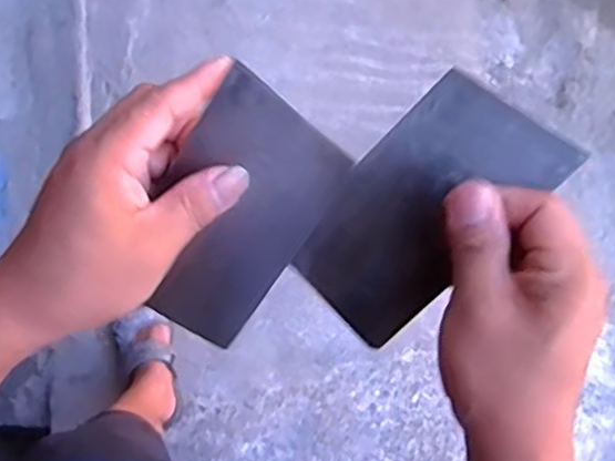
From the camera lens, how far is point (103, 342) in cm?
133.4

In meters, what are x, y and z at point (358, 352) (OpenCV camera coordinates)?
(0.101, 0.245, 1.432)

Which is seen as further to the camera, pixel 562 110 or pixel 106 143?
pixel 562 110

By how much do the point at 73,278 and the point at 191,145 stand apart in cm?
8.2

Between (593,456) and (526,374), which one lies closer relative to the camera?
(526,374)

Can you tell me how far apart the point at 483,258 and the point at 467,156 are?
5.8 centimetres

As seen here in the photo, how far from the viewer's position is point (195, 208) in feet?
1.049

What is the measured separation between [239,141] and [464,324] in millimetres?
129

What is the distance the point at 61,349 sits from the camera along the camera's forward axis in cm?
133.0

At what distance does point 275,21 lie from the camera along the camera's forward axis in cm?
162.5

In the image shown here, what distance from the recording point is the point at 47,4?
154.6 centimetres

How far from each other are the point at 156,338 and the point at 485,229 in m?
1.076

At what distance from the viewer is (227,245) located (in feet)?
1.143

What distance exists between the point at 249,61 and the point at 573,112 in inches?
29.19

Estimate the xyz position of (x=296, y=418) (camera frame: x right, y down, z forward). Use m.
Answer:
(-0.022, 0.362, 1.376)

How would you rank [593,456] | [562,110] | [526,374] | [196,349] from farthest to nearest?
1. [562,110]
2. [593,456]
3. [196,349]
4. [526,374]

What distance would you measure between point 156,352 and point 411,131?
3.235ft

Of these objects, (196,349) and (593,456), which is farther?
(593,456)

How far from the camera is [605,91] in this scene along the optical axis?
167.9 cm

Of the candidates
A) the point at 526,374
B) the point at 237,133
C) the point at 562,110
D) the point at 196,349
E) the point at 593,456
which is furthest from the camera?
the point at 562,110

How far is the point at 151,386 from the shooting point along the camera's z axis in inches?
47.25

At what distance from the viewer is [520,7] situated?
1.737 metres

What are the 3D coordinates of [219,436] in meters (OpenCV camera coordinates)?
(-0.163, 0.382, 1.317)
